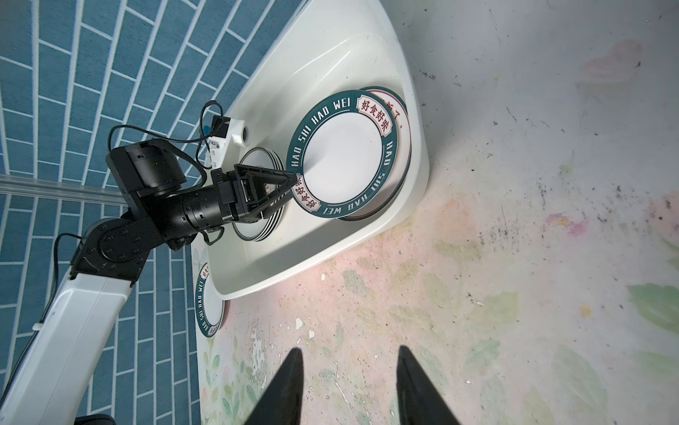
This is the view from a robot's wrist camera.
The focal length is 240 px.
camera to point x=214, y=261 distance pls Roughly 0.479 meters from the viewpoint.
Guess how far point x=544, y=232 is from the lens. It's about 0.224 meters away.
Judging from the image, how far is point x=127, y=281 from point x=388, y=346? ~0.326 meters
Point x=388, y=346 and point x=284, y=205: which is further from the camera? I'd go with point x=284, y=205.
Can you estimate how far point x=284, y=205 is from point x=581, y=247? roughly 0.421 meters
What distance separates point x=544, y=232 from point x=405, y=256? Roughly 0.142 meters in a straight line.
Looking at this photo, what's the depth of point x=405, y=256? Roughly 0.309 meters.
Quick one: depth of point x=581, y=247? 0.207 meters or so.
